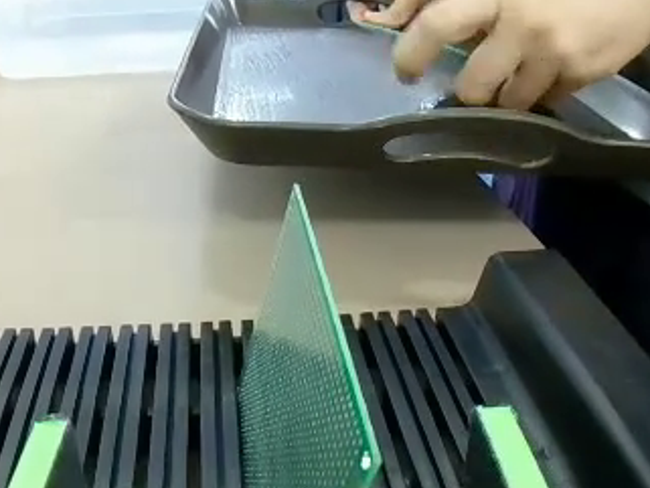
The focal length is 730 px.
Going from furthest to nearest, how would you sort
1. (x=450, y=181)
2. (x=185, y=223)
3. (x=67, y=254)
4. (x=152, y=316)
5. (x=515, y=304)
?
(x=450, y=181)
(x=185, y=223)
(x=67, y=254)
(x=152, y=316)
(x=515, y=304)

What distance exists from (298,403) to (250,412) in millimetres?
62

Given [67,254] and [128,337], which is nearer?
[128,337]

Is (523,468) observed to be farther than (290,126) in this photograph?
No

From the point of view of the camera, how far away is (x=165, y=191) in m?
0.456

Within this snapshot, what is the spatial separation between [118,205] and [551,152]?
254mm

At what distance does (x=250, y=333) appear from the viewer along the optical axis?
11.61 inches

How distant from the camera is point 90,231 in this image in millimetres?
397

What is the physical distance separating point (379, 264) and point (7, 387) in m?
0.199

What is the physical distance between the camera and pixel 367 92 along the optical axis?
0.484 metres

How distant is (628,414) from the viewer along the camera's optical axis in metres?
0.199

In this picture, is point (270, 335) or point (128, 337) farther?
point (128, 337)

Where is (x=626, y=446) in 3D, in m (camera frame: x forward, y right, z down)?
(0.189, 0.085, 0.057)

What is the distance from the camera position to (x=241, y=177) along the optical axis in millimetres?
479

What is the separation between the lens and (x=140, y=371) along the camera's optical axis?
0.252 metres

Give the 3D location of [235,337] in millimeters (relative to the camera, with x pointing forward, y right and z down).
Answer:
(279, -34, 36)

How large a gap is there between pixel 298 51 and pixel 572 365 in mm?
417

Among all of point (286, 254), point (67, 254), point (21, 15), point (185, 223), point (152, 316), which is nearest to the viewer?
point (286, 254)

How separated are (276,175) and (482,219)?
143 mm

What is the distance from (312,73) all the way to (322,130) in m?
0.200

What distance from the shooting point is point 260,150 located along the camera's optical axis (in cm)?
35.2

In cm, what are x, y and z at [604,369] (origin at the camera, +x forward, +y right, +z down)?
(22.0, 9.0, 4.0)

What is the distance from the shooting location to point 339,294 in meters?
0.344
